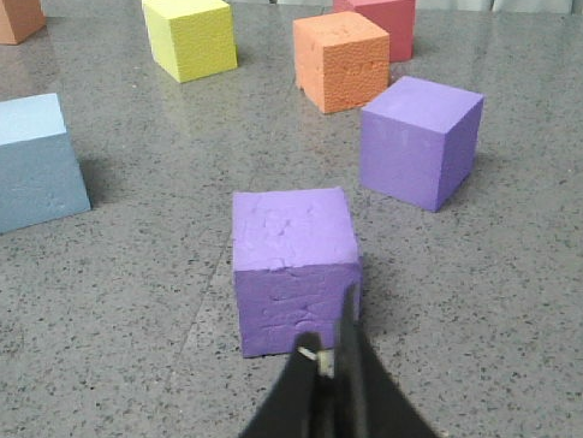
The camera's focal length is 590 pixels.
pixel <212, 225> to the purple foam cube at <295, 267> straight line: 13.2 centimetres
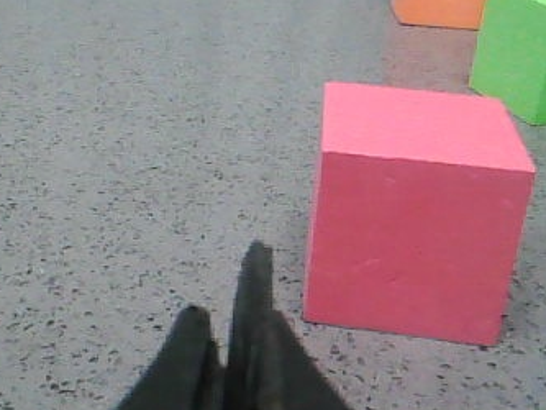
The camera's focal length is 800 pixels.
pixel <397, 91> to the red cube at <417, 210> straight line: 6.0 centimetres
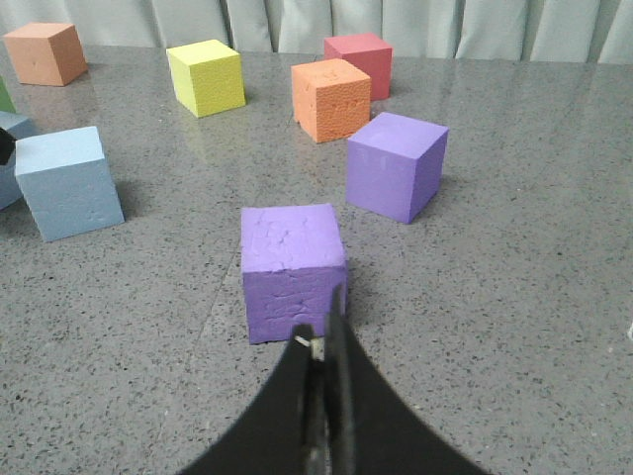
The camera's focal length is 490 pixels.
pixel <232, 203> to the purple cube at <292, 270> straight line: 16.7 centimetres
